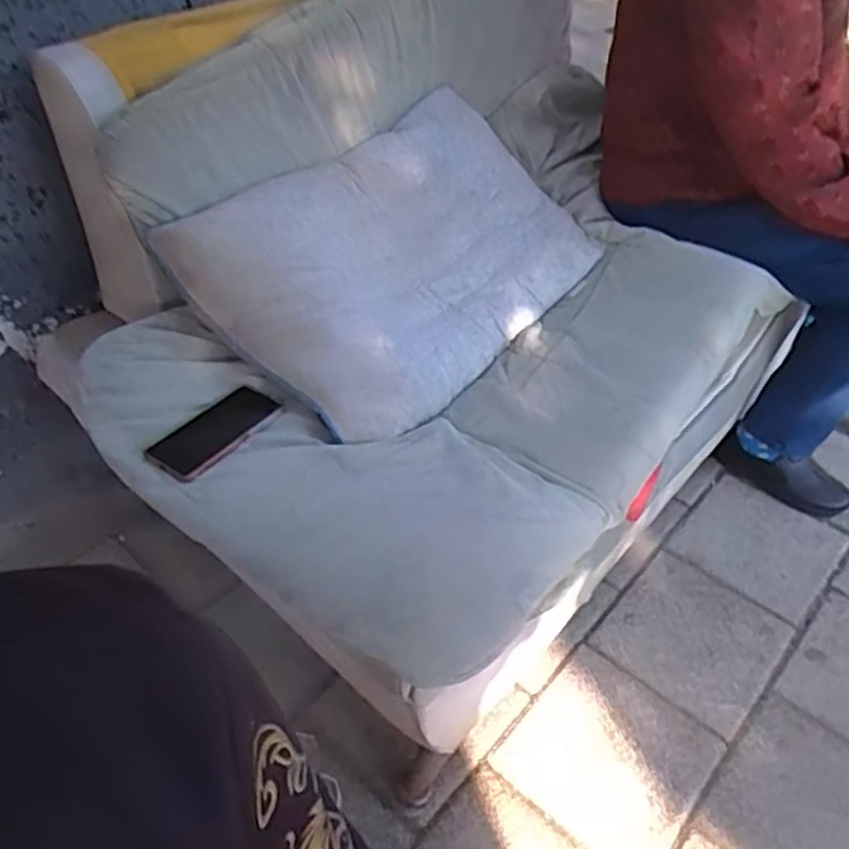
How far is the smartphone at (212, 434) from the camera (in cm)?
87.5
